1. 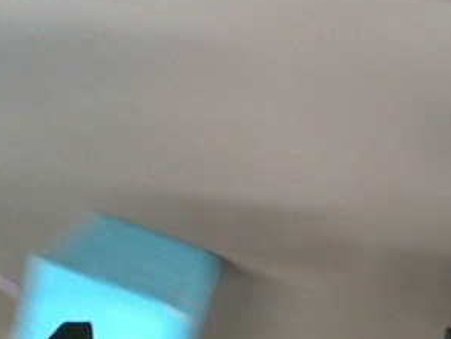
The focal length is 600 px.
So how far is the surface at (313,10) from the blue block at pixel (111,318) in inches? 6.1in
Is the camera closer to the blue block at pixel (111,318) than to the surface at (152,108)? yes
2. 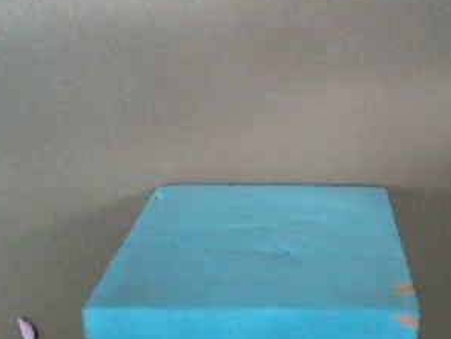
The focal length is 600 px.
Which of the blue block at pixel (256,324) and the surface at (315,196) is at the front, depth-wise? the blue block at pixel (256,324)
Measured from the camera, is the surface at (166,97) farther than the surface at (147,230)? yes
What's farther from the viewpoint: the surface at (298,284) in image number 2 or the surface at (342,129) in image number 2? the surface at (342,129) in image number 2
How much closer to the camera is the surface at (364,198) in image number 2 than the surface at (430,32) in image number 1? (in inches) 4.2in
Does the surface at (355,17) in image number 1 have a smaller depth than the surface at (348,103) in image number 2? no
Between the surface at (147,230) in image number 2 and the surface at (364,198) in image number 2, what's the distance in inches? 2.1in
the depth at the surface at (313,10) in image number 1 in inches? 10.2in
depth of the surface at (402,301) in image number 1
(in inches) 11.2in
